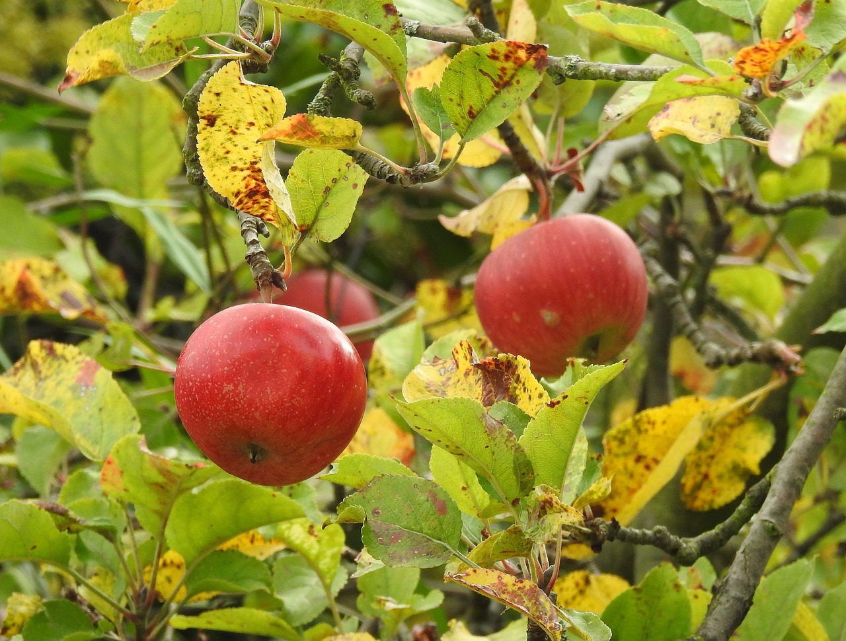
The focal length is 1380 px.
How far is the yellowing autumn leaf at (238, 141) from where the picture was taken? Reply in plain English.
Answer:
That's 19.3 inches.
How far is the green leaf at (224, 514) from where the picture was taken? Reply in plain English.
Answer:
That's 22.3 inches.
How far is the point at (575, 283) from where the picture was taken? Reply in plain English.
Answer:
That's 24.5 inches.
